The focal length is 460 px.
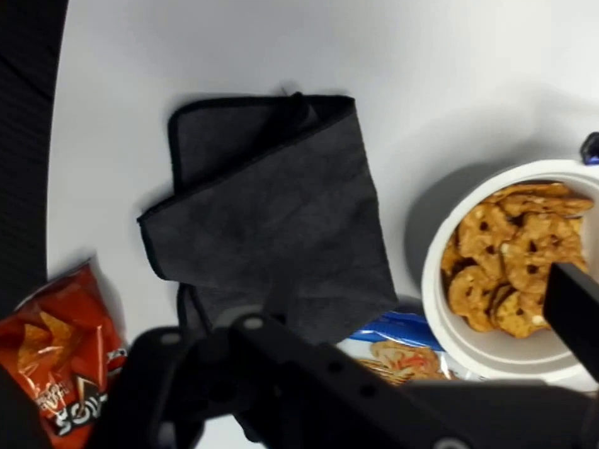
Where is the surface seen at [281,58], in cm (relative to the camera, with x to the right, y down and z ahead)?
(-1.2, -10.9, 30.7)

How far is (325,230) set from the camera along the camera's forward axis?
1.015 ft

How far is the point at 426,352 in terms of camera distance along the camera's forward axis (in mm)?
325

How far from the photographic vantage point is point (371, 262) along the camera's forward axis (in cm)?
31.2

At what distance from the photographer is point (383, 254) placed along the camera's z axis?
1.034ft

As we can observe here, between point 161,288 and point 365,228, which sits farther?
point 161,288

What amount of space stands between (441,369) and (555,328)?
190 mm

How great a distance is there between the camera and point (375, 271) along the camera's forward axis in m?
0.312

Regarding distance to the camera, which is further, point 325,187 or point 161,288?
point 161,288

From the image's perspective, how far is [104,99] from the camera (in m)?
0.315

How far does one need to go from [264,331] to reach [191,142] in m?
0.230

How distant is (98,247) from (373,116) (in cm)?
21.8

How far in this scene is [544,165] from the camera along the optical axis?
255 millimetres

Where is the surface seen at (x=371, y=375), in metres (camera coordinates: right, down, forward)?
(0.014, 0.029, 0.088)

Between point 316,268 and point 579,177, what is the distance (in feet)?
0.562

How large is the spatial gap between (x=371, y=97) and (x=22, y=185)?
1118 mm

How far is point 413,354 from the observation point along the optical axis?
1.071 feet

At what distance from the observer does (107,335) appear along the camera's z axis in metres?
0.333

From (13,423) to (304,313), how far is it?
1440mm

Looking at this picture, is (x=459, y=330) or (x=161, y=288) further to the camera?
(x=161, y=288)

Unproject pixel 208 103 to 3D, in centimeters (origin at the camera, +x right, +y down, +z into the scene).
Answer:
(-6.0, -8.1, 31.4)
